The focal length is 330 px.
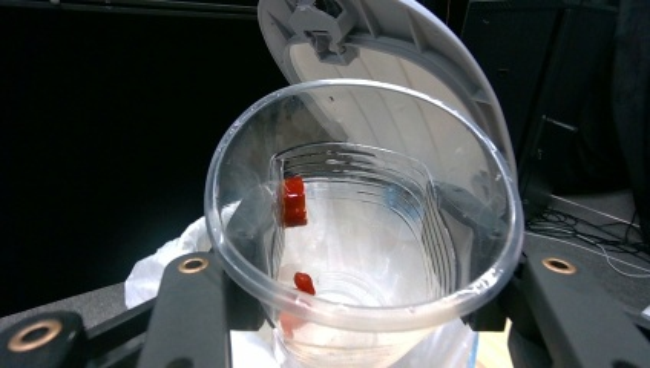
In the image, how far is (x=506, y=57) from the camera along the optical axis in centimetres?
139.1

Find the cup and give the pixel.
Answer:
(361, 215)

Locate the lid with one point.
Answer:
(391, 69)

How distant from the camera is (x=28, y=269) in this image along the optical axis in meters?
0.887

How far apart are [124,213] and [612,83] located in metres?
2.185

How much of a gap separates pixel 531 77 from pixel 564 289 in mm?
1599

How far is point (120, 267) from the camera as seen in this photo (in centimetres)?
96.1

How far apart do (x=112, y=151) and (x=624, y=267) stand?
218.4 centimetres

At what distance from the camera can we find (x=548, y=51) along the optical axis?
1305 mm

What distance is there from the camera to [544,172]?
1.726 m

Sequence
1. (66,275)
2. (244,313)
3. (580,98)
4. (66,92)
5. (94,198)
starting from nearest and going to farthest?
(244,313)
(66,92)
(94,198)
(66,275)
(580,98)

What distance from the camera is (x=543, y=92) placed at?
4.471ft

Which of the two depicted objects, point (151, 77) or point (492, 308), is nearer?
point (492, 308)

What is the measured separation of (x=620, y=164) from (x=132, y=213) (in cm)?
226.5

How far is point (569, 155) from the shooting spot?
6.265 feet

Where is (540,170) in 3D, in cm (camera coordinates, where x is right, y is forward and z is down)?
(107.3, 164.5, -6.3)

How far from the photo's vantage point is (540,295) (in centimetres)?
6.4

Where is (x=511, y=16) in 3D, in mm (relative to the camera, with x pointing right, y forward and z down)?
(751, 1330, -674)

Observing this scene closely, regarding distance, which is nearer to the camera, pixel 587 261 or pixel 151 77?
pixel 151 77
